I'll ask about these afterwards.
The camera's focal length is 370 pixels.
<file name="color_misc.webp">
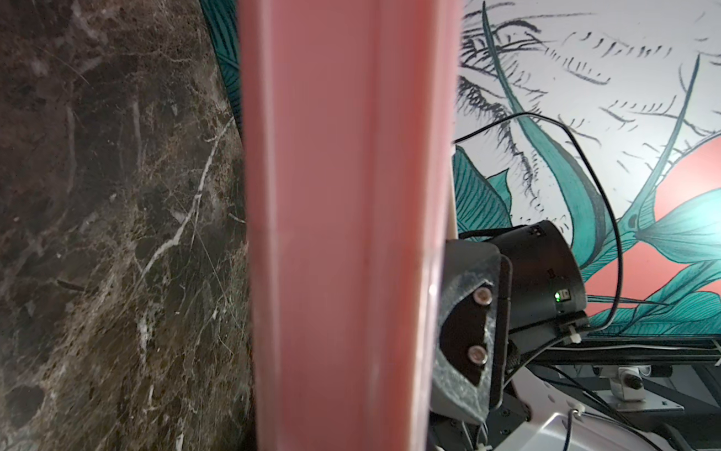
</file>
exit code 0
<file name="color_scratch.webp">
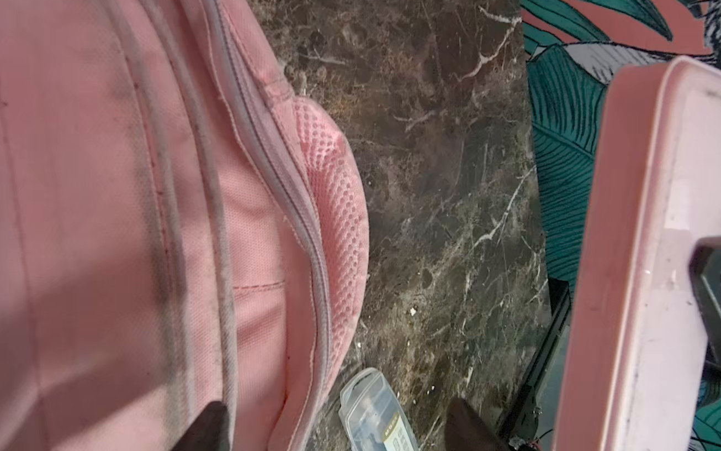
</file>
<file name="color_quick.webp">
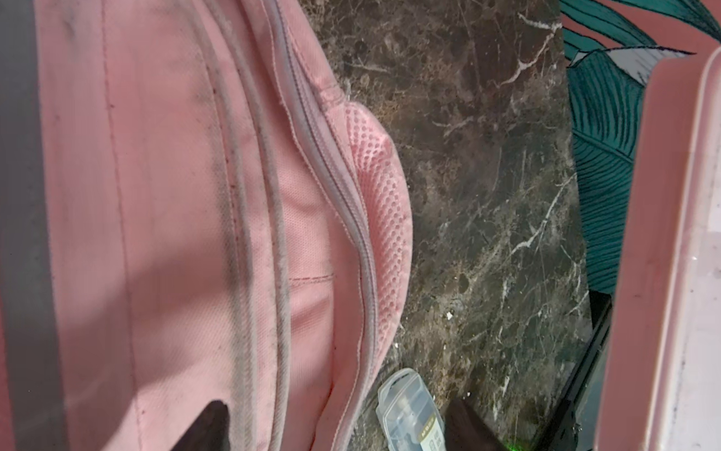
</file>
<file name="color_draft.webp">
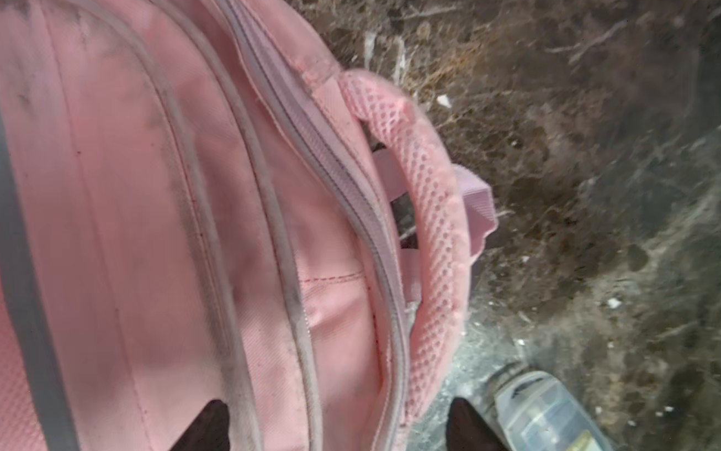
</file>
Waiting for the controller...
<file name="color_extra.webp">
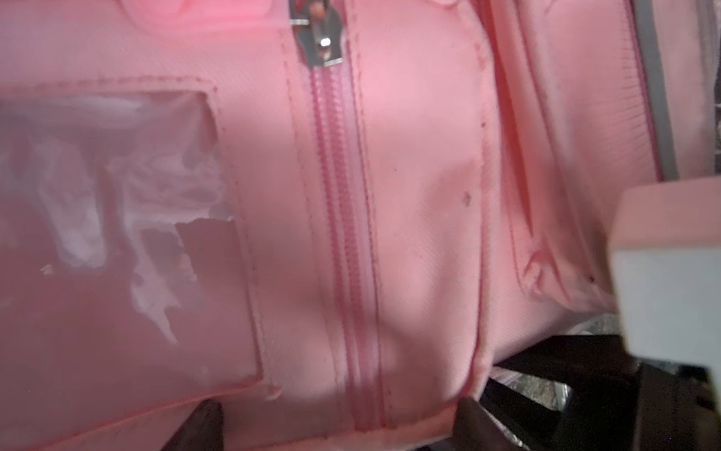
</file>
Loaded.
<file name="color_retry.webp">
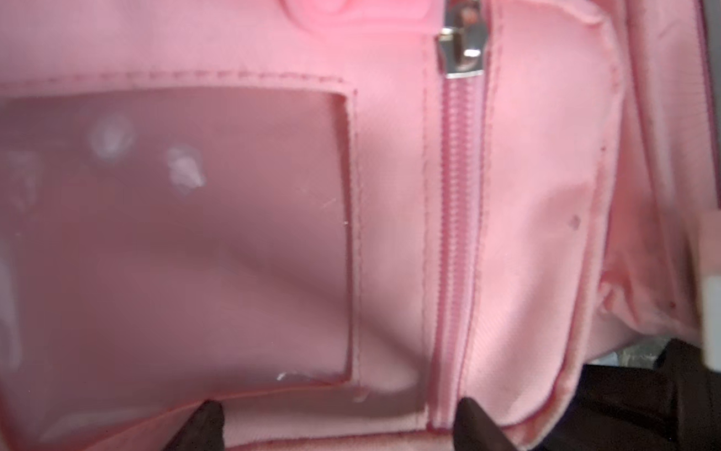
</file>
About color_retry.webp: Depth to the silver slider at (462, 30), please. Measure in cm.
7.6 centimetres

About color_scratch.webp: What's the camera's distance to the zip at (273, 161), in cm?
13.1 centimetres

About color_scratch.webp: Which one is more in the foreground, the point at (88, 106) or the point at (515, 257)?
the point at (88, 106)

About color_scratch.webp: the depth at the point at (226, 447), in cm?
9.3 centimetres

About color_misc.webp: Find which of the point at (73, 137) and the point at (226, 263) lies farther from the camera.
the point at (226, 263)

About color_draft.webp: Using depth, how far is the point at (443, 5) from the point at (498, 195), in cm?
10.2 centimetres

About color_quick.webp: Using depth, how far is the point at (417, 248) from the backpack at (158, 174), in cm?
21.2 centimetres

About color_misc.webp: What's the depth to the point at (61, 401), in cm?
17.1 centimetres

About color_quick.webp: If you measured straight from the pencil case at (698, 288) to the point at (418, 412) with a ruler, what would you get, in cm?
17.1 centimetres

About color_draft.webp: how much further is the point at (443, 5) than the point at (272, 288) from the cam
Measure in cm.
6.6 centimetres

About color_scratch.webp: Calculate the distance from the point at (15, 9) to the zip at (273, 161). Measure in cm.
7.6 centimetres

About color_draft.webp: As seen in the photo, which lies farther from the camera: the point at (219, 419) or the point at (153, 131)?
the point at (153, 131)

